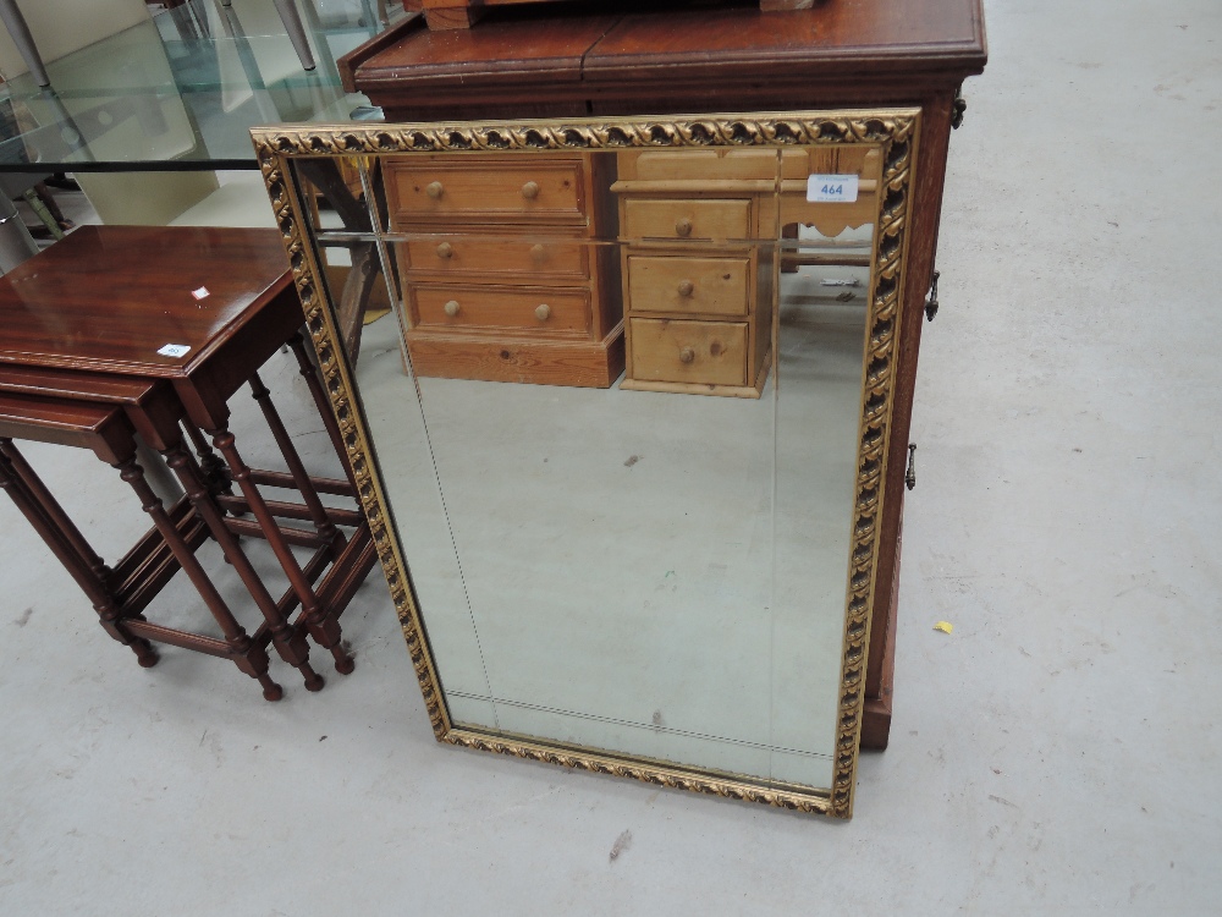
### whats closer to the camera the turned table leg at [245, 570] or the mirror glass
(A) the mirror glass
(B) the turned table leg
(A) the mirror glass

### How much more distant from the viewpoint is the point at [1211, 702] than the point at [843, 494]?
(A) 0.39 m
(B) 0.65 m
(A) 0.39 m

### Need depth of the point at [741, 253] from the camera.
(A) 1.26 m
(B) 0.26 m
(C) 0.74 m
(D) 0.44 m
(A) 1.26 m

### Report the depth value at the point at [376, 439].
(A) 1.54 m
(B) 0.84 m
(A) 1.54 m

